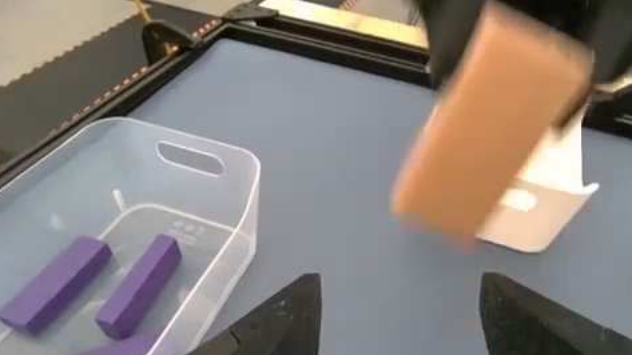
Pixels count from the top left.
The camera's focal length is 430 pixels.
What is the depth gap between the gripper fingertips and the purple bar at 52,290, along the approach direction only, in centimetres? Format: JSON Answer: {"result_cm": 15.6}
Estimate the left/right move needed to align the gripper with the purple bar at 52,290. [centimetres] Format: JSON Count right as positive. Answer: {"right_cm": -21.6}
